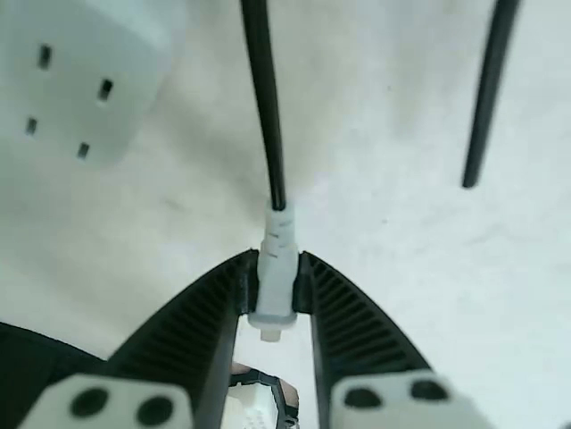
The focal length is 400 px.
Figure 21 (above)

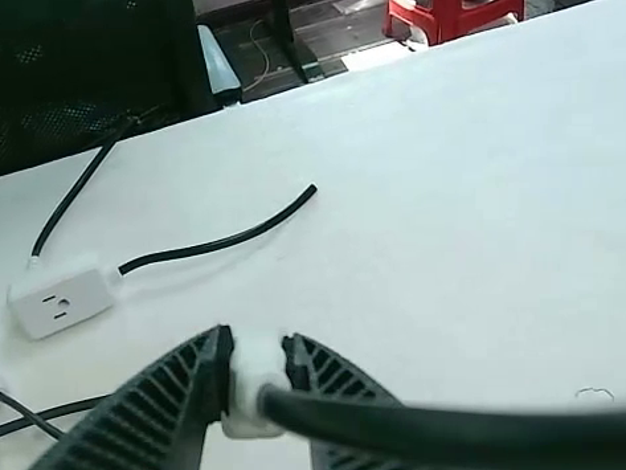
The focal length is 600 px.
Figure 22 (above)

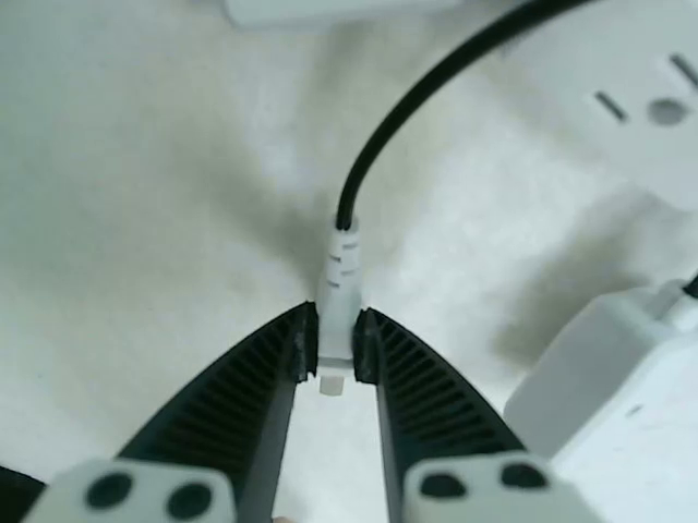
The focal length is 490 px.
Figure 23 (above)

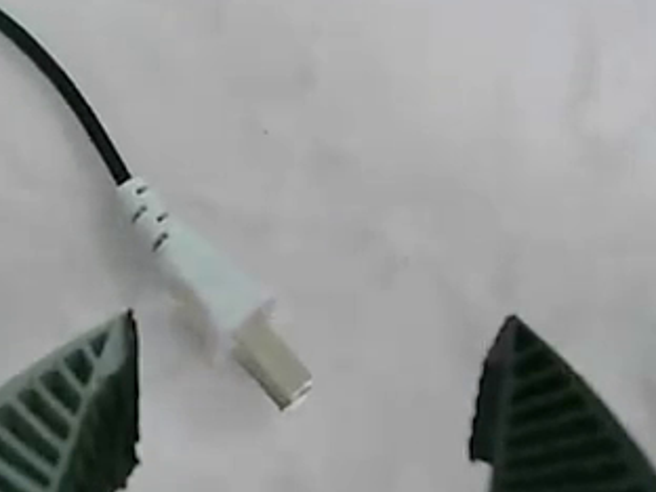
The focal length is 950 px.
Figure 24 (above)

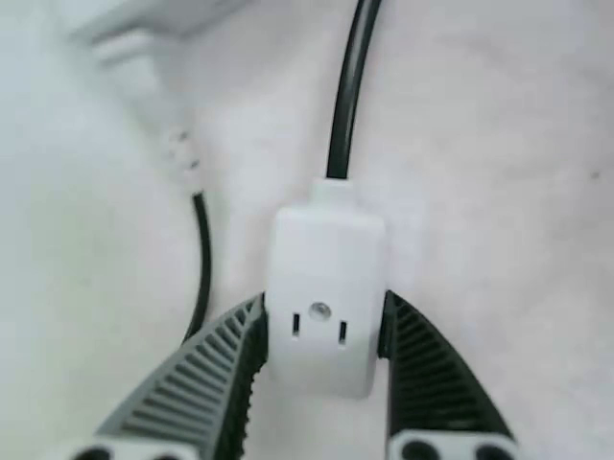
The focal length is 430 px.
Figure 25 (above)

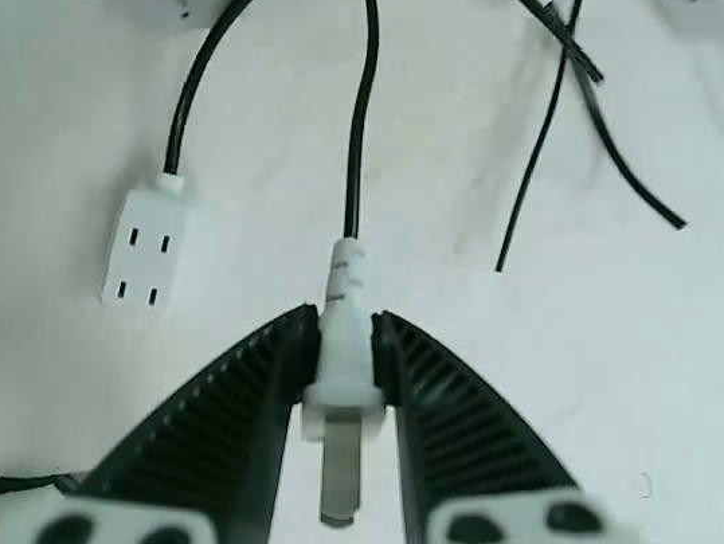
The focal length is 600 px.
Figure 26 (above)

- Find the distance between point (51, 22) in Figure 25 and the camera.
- 11.8 cm
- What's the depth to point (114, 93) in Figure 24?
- 19.3 cm
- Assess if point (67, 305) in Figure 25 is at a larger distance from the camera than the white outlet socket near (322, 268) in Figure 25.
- Yes
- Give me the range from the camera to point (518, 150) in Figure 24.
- 19.8 cm
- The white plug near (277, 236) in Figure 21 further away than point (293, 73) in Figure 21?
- Yes
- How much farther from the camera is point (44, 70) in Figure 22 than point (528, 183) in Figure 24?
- 35.3 cm
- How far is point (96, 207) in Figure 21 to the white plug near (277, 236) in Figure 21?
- 7.4 cm
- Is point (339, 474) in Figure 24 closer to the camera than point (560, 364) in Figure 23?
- No
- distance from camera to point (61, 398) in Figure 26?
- 25.7 cm
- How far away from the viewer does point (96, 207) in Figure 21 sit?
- 14.8 cm
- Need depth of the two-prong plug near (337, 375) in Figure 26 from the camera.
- 12.2 cm
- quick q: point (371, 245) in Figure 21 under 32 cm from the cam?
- Yes
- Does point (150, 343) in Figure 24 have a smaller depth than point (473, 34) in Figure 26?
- Yes
